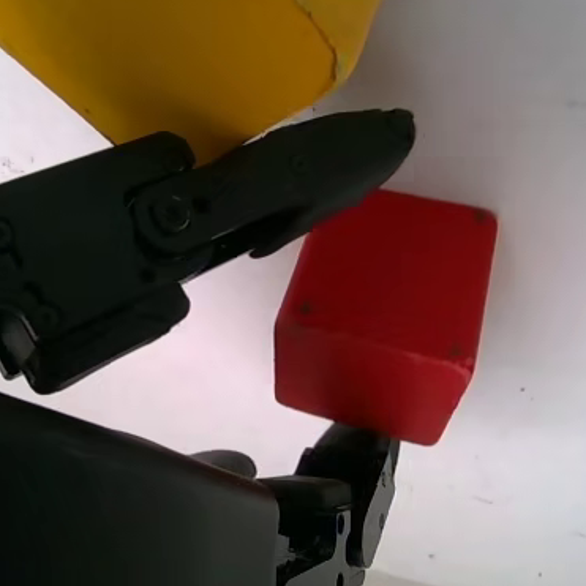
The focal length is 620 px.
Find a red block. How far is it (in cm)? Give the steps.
Pixel: (384, 319)
Opposite edges: (287, 291), (480, 333)
Size in the image = sqrt((480 - 287)^2 + (333 - 291)^2) = 198 px
Actual size: about 4.6 cm
Distance from the camera = focal length * actual size / size in the image = 620 * 4.6 / 198 = 14.4 cm
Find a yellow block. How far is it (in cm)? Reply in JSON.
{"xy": [179, 33], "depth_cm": 8.8}
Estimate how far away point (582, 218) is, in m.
0.152
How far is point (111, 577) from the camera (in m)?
0.067
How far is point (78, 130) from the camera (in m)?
0.183
